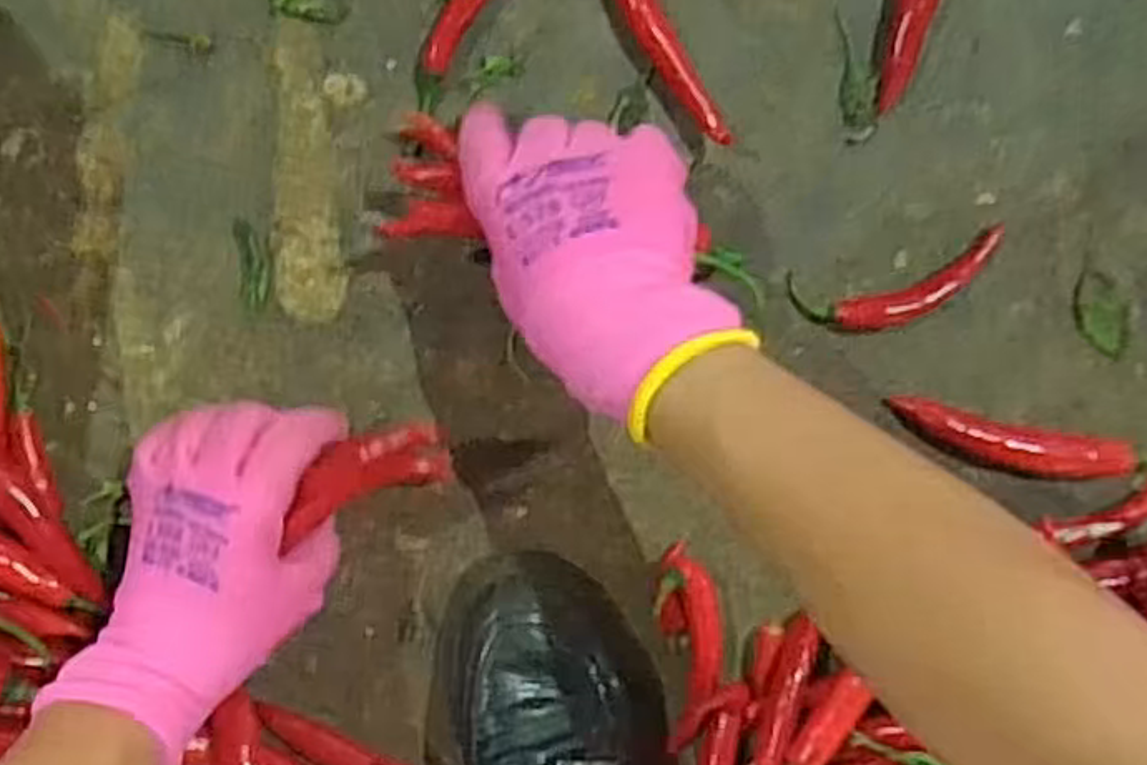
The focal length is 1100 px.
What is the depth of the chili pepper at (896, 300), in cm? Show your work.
Edges: (786, 292), (1003, 240)
Physical size ~ 10.9 cm
Size in the image = sqrt((1003 - 786)**2 + (292 - 240)**2) = 223 px
Depth = focal length * physical size / size in the image = 1100 * 10.9 / 223 = 53.8 cm
